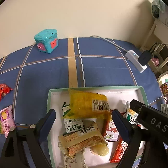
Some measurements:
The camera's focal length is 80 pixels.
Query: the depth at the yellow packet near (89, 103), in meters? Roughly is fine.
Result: The yellow packet near (89, 103) sits about 0.14 meters away.
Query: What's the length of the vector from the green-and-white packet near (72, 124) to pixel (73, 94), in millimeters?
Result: About 66 millimeters, straight-line.
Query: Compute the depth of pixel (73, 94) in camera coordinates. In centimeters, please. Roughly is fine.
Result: 14 centimeters from the camera.
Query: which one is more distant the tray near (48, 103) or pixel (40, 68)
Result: Pixel (40, 68) is the more distant one.
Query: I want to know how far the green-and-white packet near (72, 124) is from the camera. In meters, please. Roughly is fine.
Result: Somewhere near 0.15 meters.
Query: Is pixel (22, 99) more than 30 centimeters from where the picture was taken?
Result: nope
